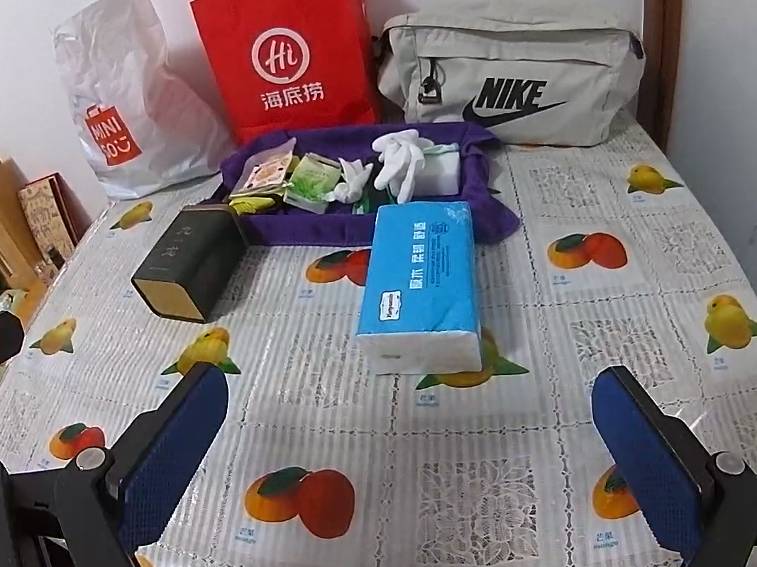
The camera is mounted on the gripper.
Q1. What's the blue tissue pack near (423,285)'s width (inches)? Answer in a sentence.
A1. The width across the blue tissue pack near (423,285) works out to 3.5 inches.

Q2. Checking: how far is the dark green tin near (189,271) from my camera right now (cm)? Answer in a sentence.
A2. Looking through the camera, the dark green tin near (189,271) is about 38.7 centimeters away.

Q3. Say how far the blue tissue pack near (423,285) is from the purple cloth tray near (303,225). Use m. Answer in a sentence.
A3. The distance separating the blue tissue pack near (423,285) and the purple cloth tray near (303,225) is roughly 0.191 meters.

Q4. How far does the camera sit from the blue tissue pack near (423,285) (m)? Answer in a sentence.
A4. Seen from the camera, the blue tissue pack near (423,285) lies at a depth of 0.334 meters.

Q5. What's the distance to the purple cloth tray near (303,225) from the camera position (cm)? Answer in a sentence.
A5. Looking through the camera, the purple cloth tray near (303,225) is about 46.6 centimeters away.

